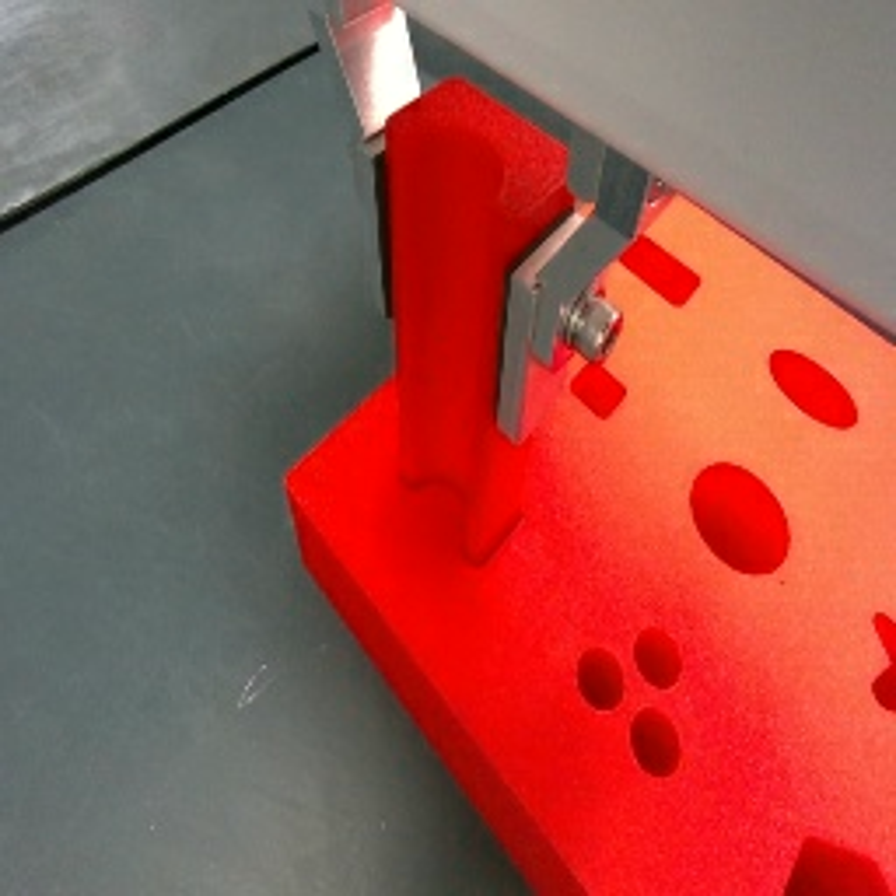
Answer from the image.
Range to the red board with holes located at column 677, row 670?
About 6.9 inches.
